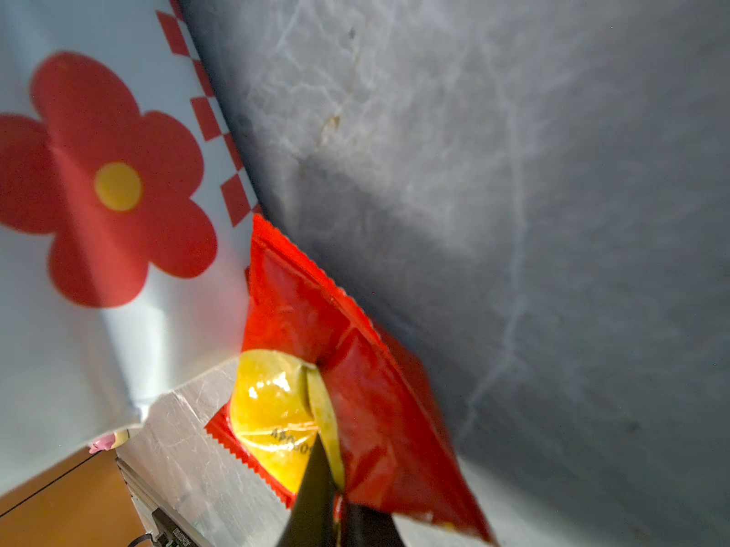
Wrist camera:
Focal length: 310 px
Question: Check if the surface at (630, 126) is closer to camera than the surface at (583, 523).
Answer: yes

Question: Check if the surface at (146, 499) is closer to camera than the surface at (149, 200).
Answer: no

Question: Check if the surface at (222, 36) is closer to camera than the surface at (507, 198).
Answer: no

